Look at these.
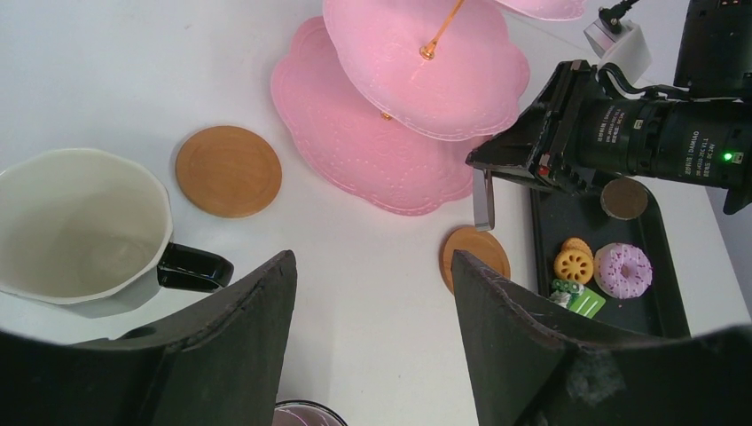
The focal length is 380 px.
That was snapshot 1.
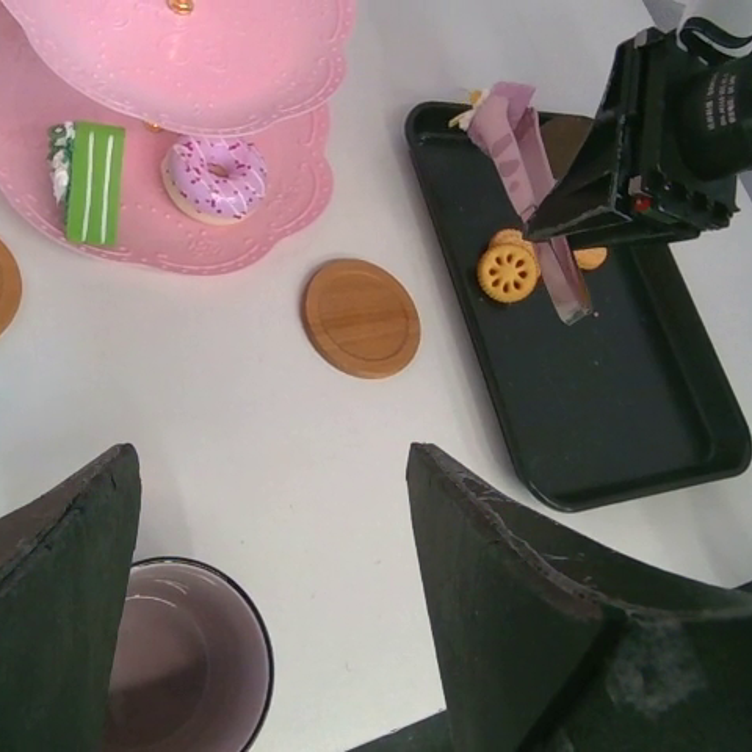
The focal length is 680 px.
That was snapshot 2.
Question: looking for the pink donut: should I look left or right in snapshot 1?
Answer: Right.

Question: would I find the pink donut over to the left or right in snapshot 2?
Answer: Left.

